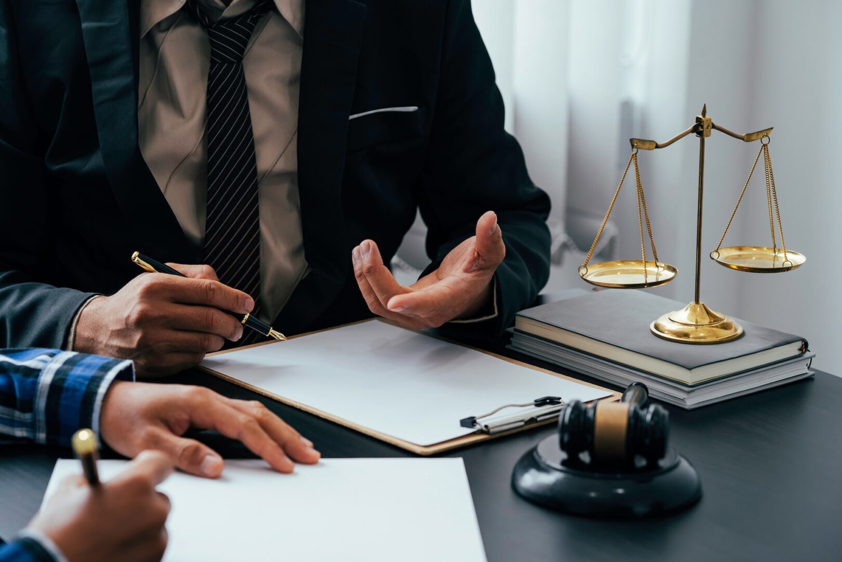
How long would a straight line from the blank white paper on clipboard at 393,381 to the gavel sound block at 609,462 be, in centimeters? Approximately 24.9 centimetres.
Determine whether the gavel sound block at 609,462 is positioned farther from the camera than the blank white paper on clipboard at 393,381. No.
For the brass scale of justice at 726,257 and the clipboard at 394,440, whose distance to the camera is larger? It would be the brass scale of justice.
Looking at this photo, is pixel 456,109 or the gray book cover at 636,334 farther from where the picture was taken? I'd go with pixel 456,109.
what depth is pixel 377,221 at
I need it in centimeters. Close to 138.8 centimetres.
